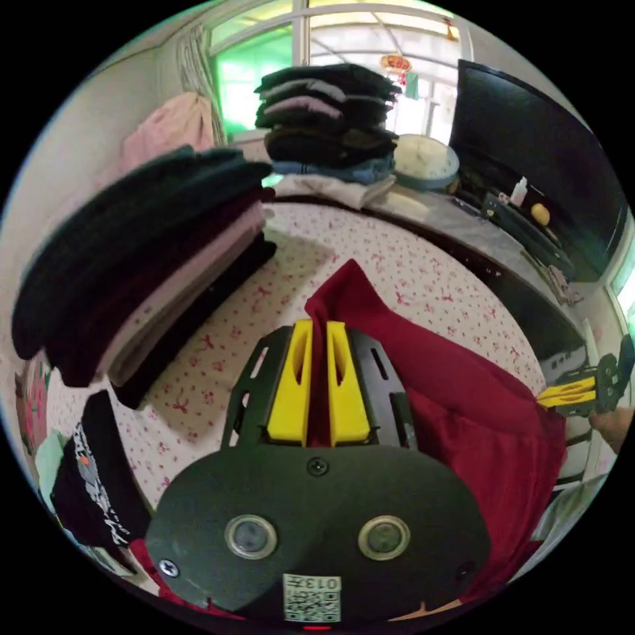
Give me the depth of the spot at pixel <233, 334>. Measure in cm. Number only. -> 31.6
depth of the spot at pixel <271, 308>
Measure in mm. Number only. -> 344
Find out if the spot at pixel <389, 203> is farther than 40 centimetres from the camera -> yep
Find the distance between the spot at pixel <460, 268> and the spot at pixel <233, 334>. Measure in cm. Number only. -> 57.7
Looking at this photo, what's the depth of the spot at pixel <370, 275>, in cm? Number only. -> 39.2
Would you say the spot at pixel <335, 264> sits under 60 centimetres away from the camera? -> yep
